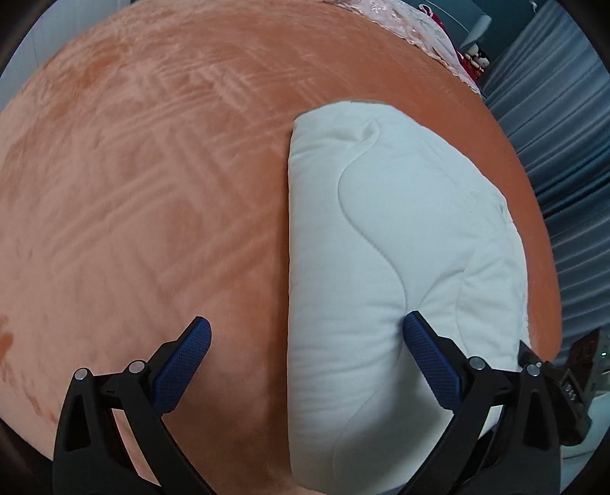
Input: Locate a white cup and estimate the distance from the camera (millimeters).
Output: No white cup in this image.
Input: Check whether the camera can see an orange bedspread.
Output: Yes.
